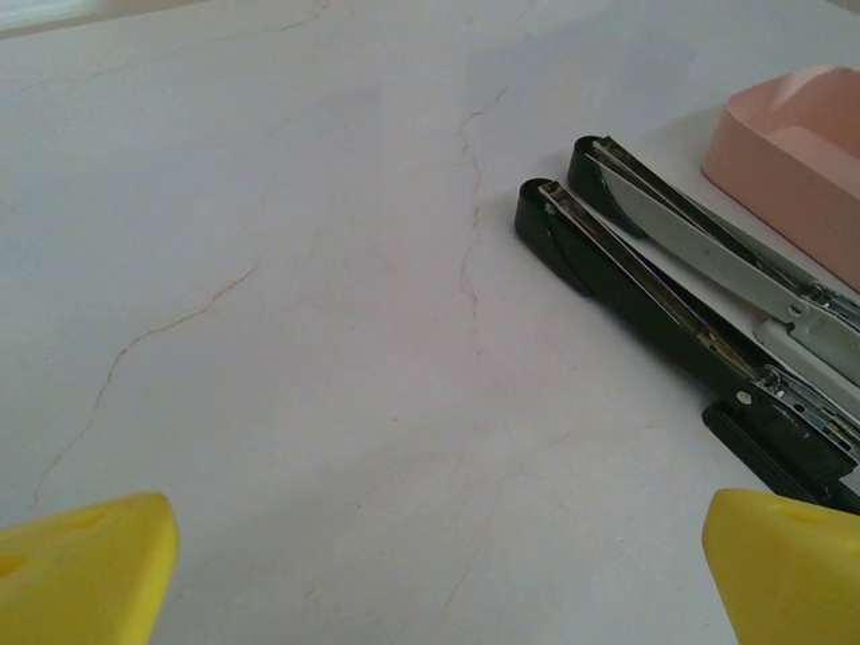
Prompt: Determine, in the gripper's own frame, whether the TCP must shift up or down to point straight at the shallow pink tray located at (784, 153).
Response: up

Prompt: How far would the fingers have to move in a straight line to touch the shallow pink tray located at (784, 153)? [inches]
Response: 11.5 in

